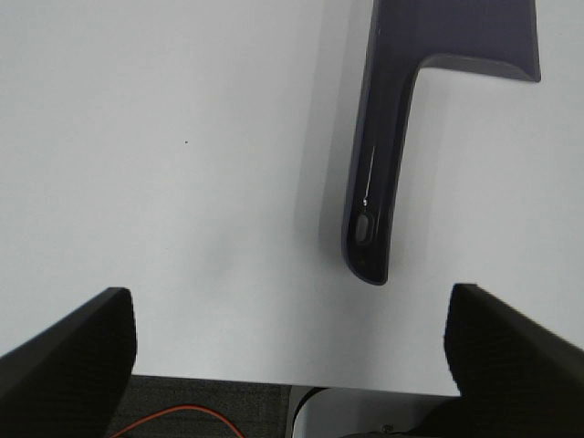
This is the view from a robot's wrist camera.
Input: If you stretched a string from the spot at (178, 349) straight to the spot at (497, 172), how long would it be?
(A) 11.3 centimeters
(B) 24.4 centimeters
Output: (B)
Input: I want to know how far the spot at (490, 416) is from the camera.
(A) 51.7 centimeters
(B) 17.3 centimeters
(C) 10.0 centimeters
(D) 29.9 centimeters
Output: (C)
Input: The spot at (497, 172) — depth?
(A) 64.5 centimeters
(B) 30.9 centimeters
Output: (B)
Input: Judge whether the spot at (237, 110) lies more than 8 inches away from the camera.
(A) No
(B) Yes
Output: (B)
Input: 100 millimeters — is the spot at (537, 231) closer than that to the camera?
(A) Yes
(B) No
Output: (B)
